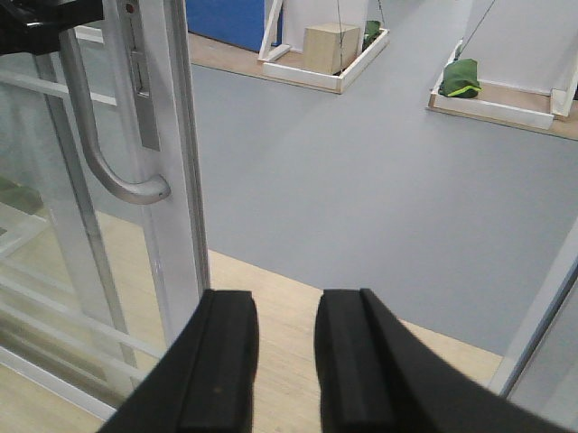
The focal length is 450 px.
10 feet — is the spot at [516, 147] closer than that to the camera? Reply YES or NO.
YES
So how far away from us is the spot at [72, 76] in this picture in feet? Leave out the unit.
1.5
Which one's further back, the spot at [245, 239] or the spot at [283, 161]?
spot at [283, 161]
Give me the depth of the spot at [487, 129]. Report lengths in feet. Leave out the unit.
7.9
